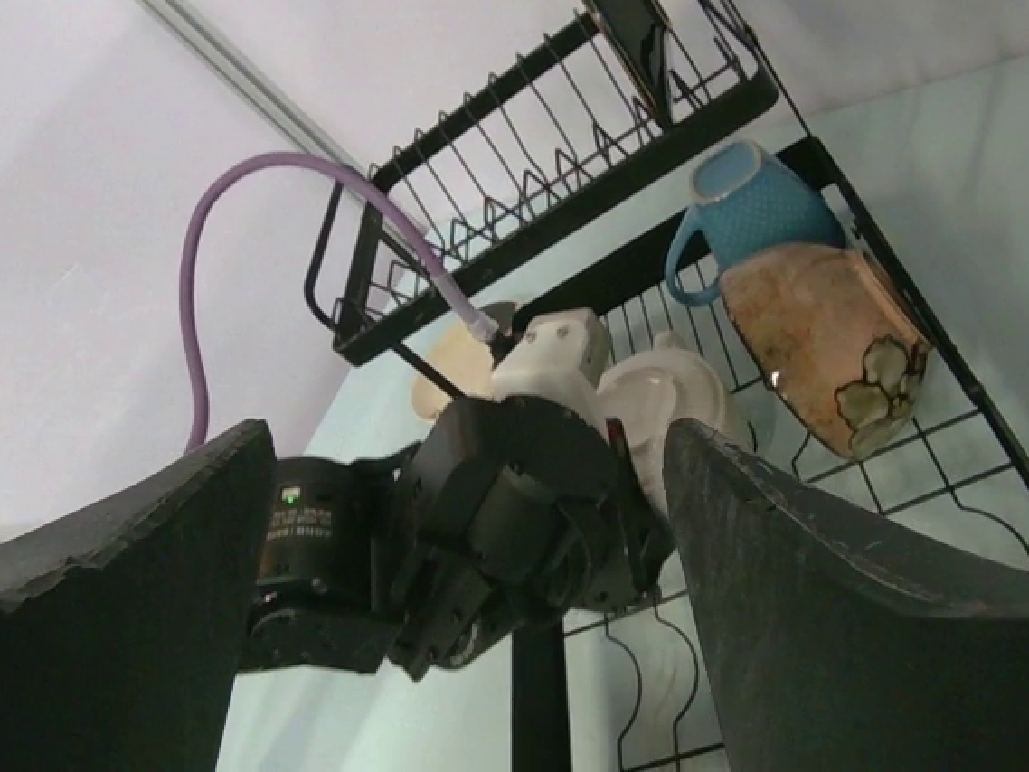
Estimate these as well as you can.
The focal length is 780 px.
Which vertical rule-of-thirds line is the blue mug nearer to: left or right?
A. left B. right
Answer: B
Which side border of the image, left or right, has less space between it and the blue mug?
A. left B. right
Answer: B
